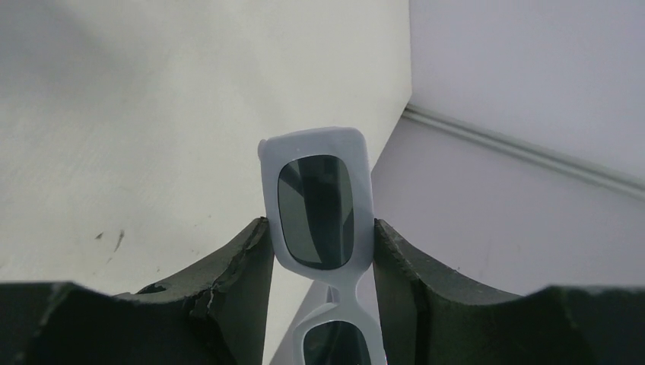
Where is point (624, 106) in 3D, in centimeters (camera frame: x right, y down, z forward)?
(45.9, -12.5, 50.4)

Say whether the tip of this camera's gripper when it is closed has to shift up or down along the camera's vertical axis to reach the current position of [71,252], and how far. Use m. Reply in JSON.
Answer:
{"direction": "down", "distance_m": 0.023}

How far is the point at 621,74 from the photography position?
46.3 cm

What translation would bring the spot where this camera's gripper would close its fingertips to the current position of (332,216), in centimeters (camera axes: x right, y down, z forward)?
(0.3, -0.7, -1.4)

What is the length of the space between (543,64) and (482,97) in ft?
0.437

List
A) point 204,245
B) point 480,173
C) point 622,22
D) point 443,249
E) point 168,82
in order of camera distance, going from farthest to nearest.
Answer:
point 480,173 > point 443,249 > point 622,22 > point 204,245 > point 168,82

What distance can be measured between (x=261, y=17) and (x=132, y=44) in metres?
0.118

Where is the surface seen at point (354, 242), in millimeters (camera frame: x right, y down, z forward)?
(11, 23, 137)

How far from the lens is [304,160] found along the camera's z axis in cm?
13.4

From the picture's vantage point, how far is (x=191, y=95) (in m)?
0.244

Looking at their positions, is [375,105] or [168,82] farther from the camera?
[375,105]

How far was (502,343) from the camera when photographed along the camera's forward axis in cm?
4.4

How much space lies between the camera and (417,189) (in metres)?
0.697

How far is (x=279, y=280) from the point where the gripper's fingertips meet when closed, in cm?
41.0

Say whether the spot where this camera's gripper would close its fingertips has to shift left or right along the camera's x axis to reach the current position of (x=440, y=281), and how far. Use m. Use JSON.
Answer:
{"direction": "right", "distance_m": 0.028}

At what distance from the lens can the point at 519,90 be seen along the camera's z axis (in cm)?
57.7

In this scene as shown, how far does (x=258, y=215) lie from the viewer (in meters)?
0.396

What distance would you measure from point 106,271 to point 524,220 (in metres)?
0.679

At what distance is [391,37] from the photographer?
54.6cm

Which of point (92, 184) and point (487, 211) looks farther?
point (487, 211)

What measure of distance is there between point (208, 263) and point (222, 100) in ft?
0.696

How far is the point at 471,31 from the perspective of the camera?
1.703 ft

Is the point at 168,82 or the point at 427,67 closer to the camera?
the point at 168,82

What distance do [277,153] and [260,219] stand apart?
0.028 meters

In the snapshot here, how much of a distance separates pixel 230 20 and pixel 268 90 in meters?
0.082

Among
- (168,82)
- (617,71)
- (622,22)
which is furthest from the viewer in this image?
(617,71)

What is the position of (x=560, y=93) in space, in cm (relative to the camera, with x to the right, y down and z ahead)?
(38.6, -15.6, 54.0)
